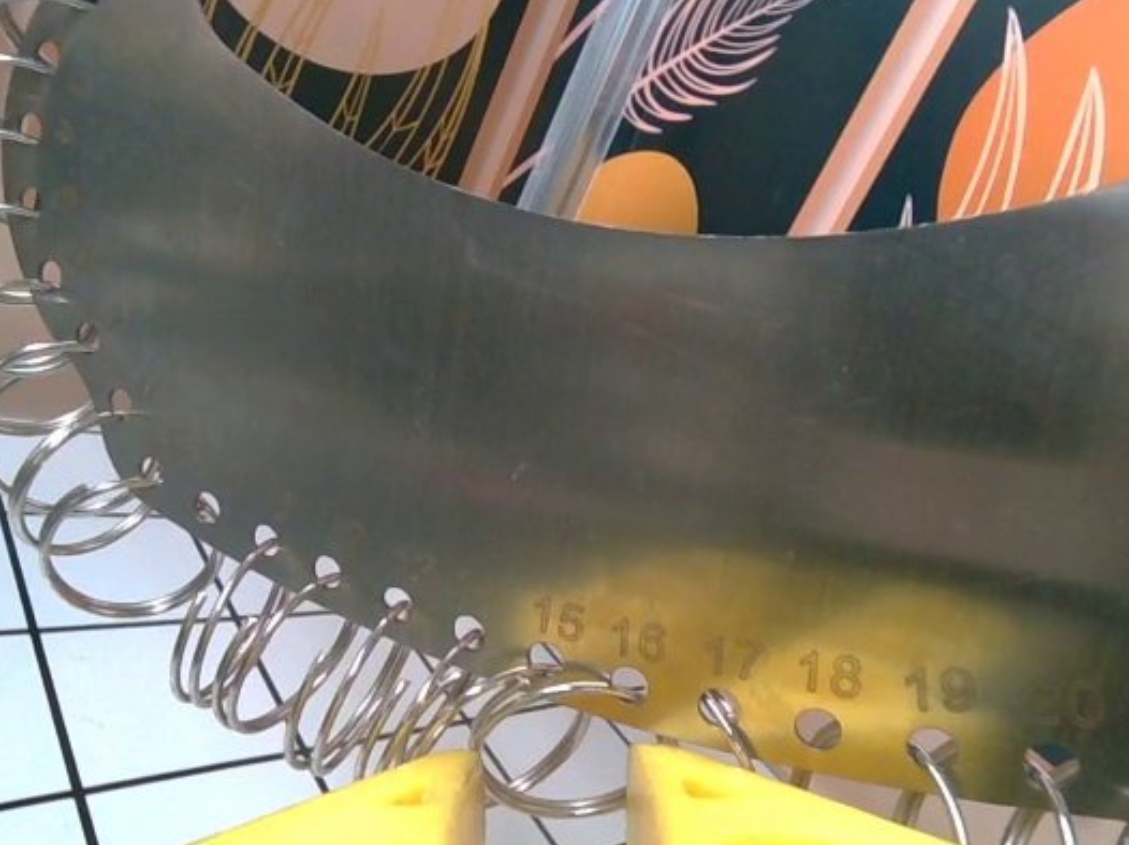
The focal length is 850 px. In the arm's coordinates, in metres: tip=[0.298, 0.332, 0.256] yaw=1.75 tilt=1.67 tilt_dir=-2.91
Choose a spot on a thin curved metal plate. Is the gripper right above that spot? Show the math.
Thin curved metal plate: at (670, 387)
Spot straight below the gripper: (559, 793)
Offset right in the image: about -0.007 m (as if seen from straight overhead; perspective puts the point's pixel right of the landing spot)
Offset up in the image: about 0.009 m
Image right, in the arm's axes = (cos(yaw), sin(yaw)) = (cos(1.75), sin(1.75)) = (-0.178, 0.984)
Image up, in the arm's axes = (-sin(yaw), cos(yaw)) = (-0.984, -0.178)
Move = offset right * image right + offset up * image up = -0.007 * (-0.178, 0.984) + 0.009 * (-0.984, -0.178) = (-0.008, -0.008) m
Goal = tip + move = (0.298, 0.332) + (-0.008, -0.008) = (0.290, 0.324) m
Length of the move = sqrt((-0.008)^2 + (-0.008)^2) = 0.011 m
Lined up (within 0.02 m)? 0.011 < 0.02, so yes
